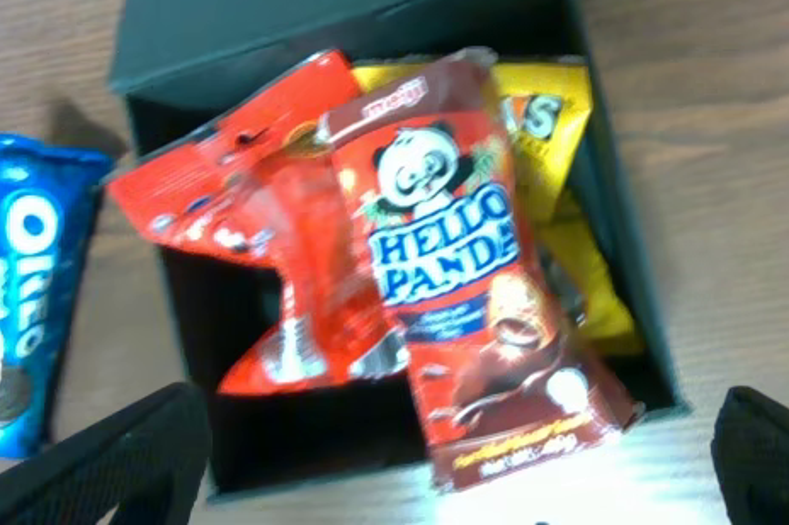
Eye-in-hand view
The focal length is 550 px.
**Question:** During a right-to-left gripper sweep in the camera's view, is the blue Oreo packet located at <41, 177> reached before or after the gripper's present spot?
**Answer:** after

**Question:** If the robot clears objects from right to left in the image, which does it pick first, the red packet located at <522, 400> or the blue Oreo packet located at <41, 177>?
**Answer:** the red packet

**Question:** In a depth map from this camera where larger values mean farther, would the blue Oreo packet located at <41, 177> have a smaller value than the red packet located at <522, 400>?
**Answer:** no

